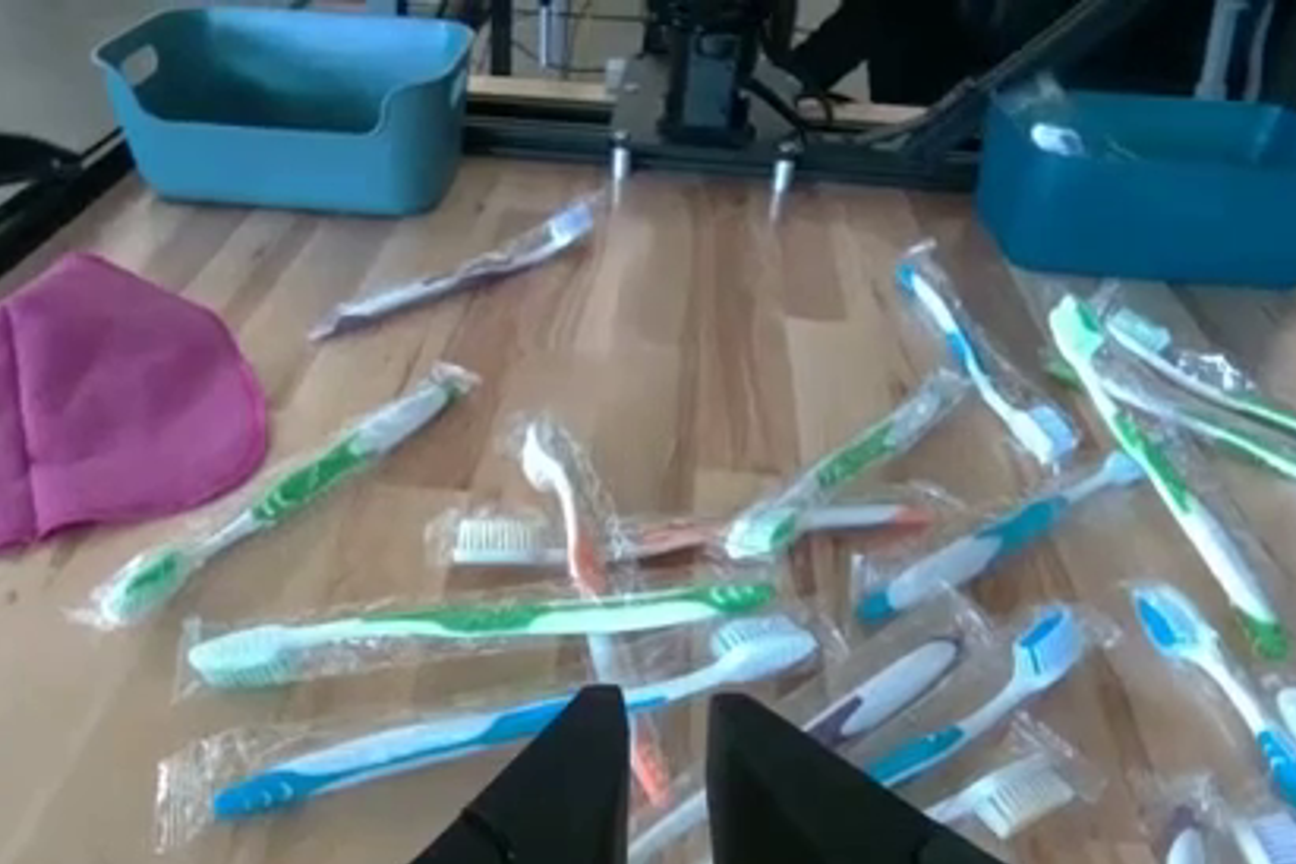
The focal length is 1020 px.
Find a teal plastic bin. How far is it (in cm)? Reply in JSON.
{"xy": [320, 93], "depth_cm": 67.5}
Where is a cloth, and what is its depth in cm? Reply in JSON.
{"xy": [74, 414], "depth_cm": 41.3}
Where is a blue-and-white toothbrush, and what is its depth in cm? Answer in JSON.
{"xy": [957, 566], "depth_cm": 37.1}
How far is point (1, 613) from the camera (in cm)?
34.2
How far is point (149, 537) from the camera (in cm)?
37.6
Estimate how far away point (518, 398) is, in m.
0.459
